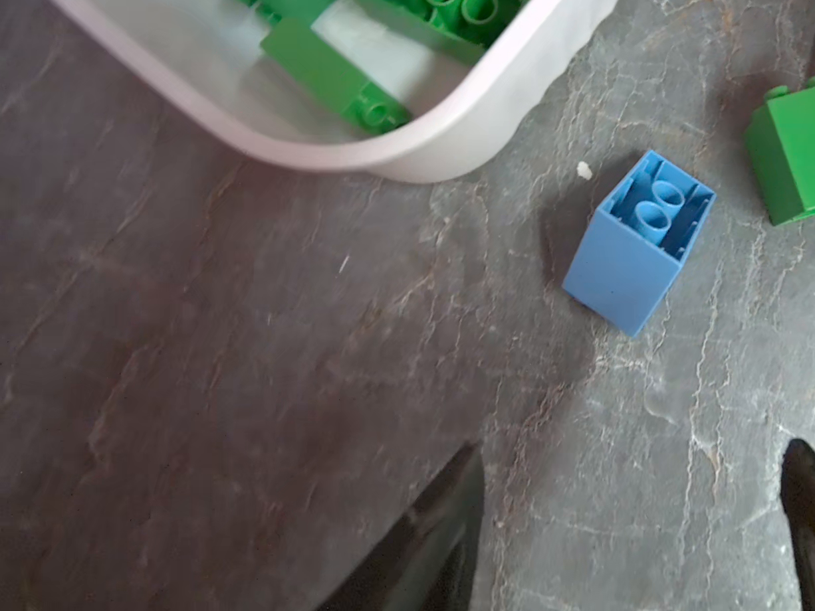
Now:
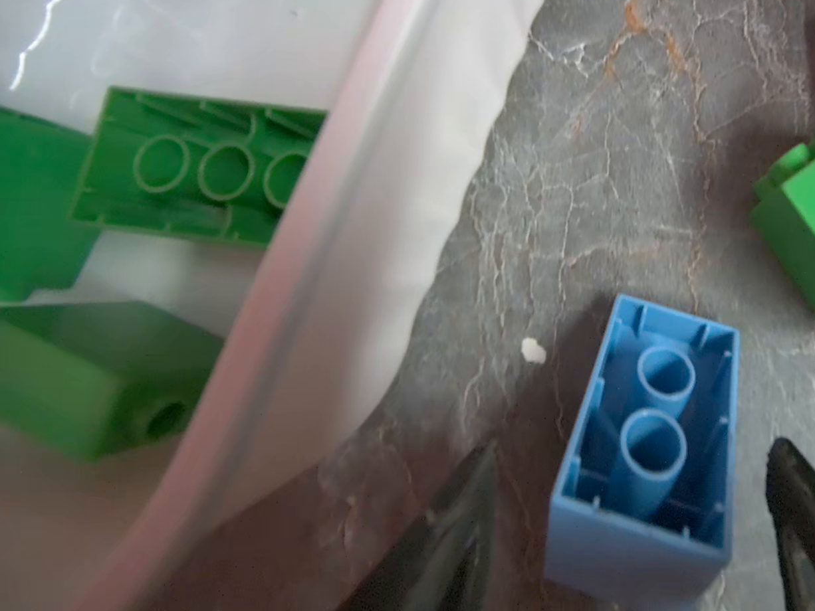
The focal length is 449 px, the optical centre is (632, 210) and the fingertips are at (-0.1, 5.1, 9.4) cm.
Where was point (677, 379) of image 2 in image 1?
[673, 200]
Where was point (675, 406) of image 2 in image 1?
[669, 210]
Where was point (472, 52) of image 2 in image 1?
out of view
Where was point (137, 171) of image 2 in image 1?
out of view
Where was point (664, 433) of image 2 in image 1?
[659, 218]
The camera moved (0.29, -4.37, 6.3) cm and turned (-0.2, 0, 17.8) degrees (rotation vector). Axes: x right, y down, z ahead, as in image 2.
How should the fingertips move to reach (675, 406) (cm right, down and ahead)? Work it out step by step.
In image 1: (669, 210)
Lens distortion: small
Without the rotation = (669, 210) rotated by (0.2, 0, -17.8) degrees = (667, 197)
Shift in y = 197 − 406 = -209 px
Pixels from centre = 197 − 210 = -13 px
Depth = (focal length × move down − pixels from centre × move ahead) ÷ shift = (449 × (-4.37) − (-13) × 6.3) ÷ (-209) = (-1962.13 − (-81.9)) ÷ (-209) = -1880.23 ÷ (-209) = 9.0 cm
Right of the camera ≈ 0.9 cm
Down from the camera ≈ 3.7 cm
From the fingertips = (right, down, depth) − fingertips = (0.9, 3.7, 9.0) − (-0.1, 5.1, 9.4) = (1.0, -1.4, -0.4) cm
Between the fingers? maybe
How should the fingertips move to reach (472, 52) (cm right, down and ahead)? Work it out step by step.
In image 1: out of view, so can't triangulate
Depth ≈ 9.1 cm
Right of the camera ≈ -3.2 cm
Down from the camera ≈ -3.0 cm
From the fingertips = (right, down, depth) − fingertips = (-3.2, -3.0, 9.1) − (-0.1, 5.1, 9.4) = (-3.1, -8.1, -0.3) cm
Between the fingers? no
